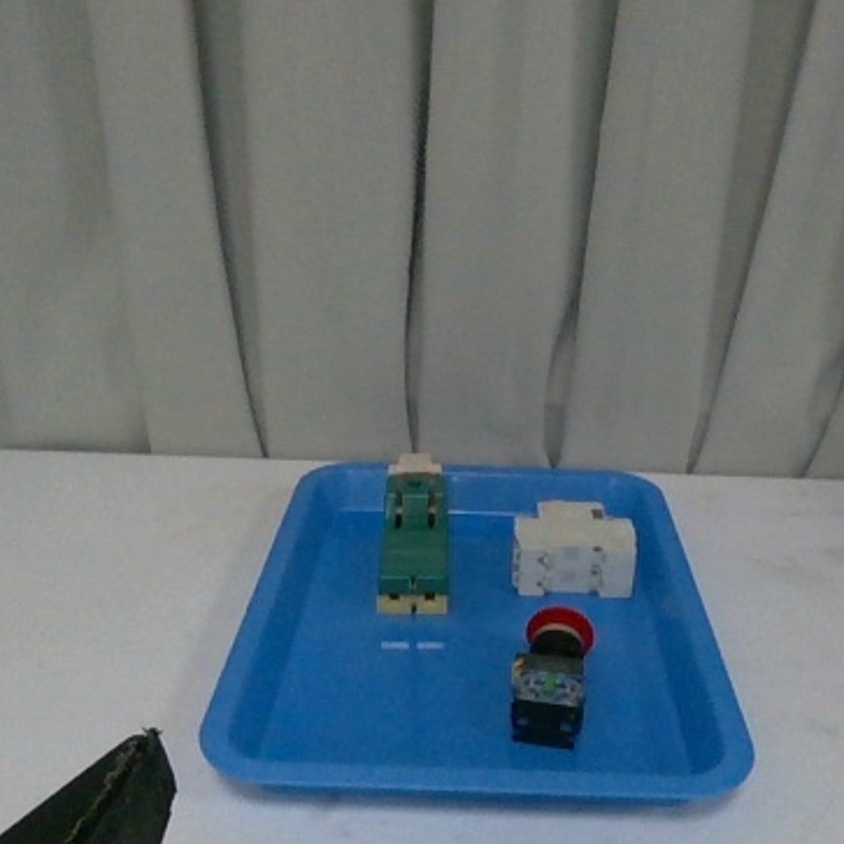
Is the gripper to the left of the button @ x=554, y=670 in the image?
yes

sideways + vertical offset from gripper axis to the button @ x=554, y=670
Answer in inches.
right: 2 inches, down: 9 inches

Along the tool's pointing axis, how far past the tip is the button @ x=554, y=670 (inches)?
12 inches

